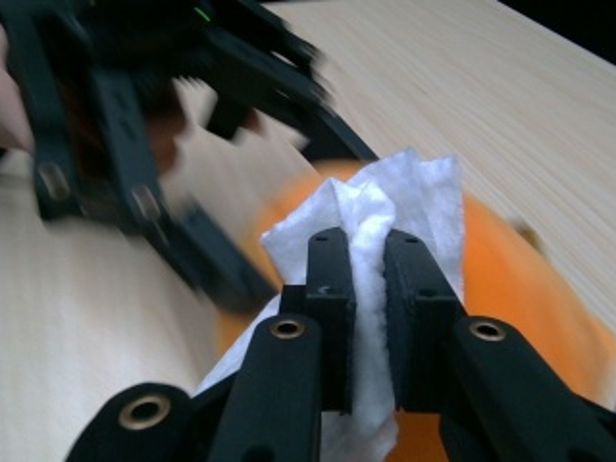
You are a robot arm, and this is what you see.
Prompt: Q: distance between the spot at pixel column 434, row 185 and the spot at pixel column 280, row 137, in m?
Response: It comes to 0.213 metres.

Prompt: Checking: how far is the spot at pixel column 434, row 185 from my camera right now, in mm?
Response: Somewhere near 126 millimetres.

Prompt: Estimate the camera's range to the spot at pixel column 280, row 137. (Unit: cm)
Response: Looks like 32.2 centimetres.

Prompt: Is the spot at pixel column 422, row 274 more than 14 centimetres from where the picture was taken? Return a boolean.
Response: false

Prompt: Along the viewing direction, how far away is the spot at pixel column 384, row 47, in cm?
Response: Looks like 44.3 centimetres.

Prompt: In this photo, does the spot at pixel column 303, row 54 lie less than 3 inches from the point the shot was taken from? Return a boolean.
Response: false

